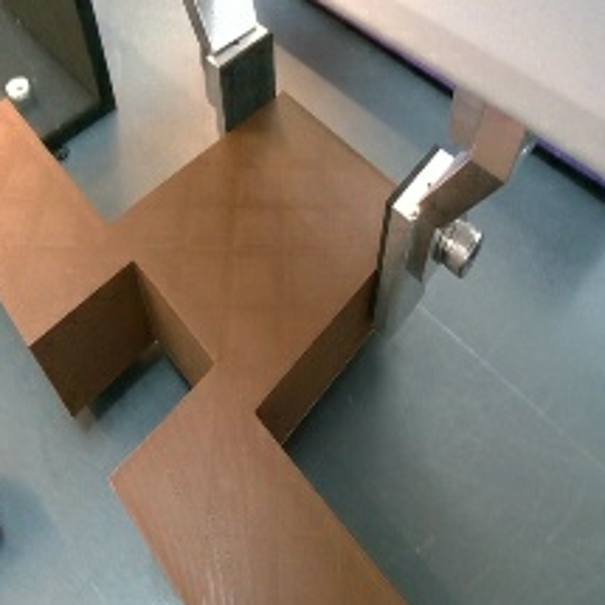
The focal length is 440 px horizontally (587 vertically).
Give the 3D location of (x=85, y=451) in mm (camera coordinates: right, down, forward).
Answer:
(-66, 34, 131)

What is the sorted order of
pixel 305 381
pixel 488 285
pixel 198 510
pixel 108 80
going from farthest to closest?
pixel 108 80, pixel 488 285, pixel 305 381, pixel 198 510

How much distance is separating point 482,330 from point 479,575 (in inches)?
2.55

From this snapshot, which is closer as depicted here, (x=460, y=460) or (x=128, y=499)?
(x=128, y=499)

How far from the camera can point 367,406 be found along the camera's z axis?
14.4 centimetres

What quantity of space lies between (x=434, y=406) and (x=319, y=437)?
40 millimetres

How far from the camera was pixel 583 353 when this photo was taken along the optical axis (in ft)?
0.520

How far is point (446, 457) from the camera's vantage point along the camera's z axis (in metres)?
0.138

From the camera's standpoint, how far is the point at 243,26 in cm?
14.5

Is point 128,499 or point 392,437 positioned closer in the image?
point 128,499

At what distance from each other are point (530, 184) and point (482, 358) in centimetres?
7.9

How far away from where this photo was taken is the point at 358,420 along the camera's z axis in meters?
0.141

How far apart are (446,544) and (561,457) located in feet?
0.153

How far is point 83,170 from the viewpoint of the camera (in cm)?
18.6

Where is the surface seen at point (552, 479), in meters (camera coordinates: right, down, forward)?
(0.078, 0.042, 0.136)

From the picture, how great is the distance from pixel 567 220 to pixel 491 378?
0.248ft

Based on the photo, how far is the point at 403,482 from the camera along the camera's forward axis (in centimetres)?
13.3

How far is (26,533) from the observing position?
120 mm

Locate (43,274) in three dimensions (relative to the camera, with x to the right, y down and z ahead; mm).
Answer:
(-72, -6, 120)

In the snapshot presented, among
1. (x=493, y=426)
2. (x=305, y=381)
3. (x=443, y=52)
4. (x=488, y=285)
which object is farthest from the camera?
(x=488, y=285)

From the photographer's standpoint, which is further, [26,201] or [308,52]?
[308,52]

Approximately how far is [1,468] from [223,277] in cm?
8.0

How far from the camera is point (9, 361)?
14.3 cm
